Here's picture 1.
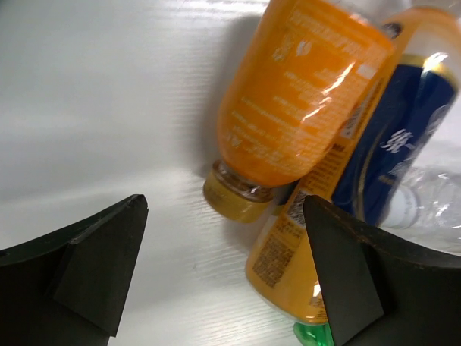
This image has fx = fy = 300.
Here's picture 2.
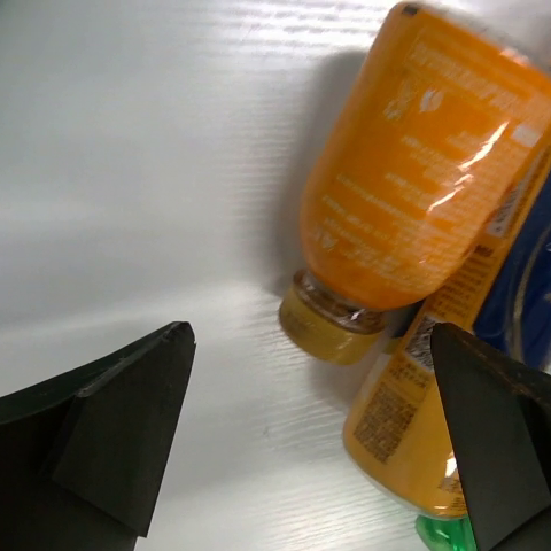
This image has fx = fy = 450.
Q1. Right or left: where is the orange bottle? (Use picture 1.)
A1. right

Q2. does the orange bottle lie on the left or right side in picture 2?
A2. right

